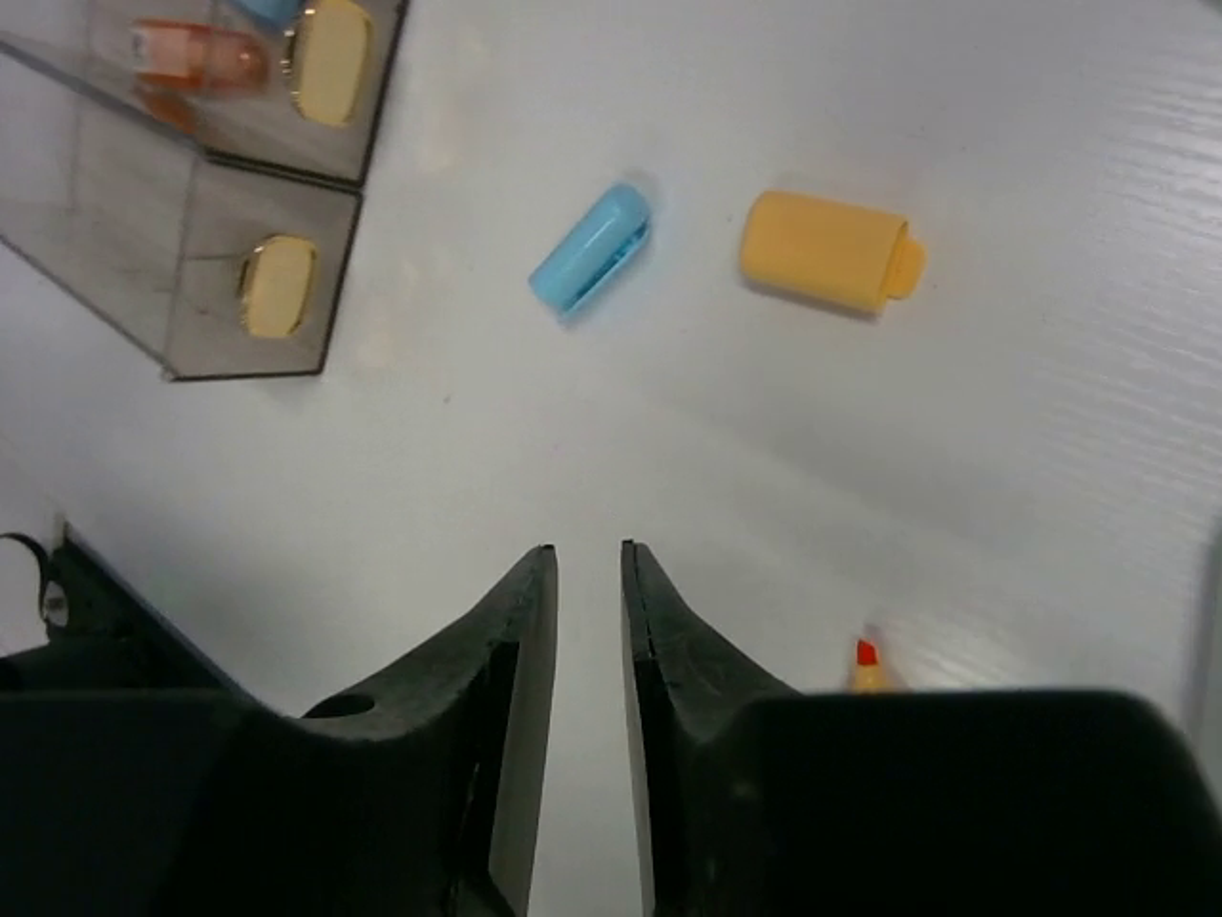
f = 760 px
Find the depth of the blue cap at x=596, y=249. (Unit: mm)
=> Approximately 222 millimetres
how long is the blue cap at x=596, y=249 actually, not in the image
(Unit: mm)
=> Approximately 42 millimetres
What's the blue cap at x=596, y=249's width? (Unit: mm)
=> Approximately 18 millimetres
